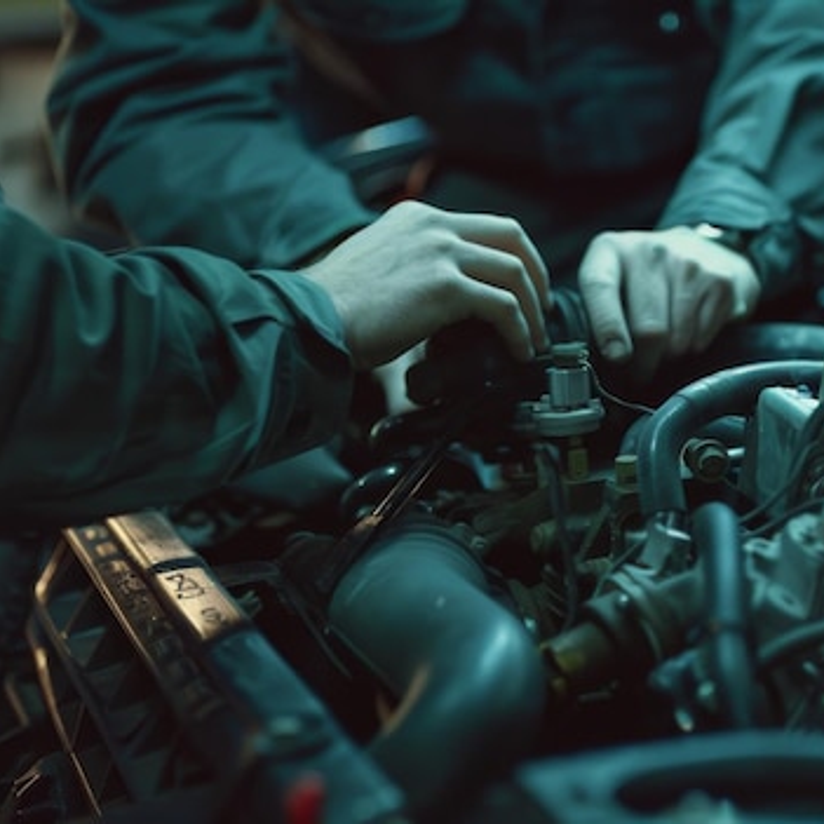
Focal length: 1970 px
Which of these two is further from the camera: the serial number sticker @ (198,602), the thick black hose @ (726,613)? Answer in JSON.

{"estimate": "serial number sticker"}

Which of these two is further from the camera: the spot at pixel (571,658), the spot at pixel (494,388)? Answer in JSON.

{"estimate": "spot at pixel (494,388)"}

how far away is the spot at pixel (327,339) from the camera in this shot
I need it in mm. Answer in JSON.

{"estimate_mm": 1138}

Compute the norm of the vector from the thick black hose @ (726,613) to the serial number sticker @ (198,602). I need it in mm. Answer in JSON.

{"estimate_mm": 335}

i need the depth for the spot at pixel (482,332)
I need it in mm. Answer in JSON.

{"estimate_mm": 1262}

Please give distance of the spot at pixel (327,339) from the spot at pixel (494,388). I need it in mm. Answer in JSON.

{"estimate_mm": 148}

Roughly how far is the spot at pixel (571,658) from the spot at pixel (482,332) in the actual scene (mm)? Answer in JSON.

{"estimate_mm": 305}

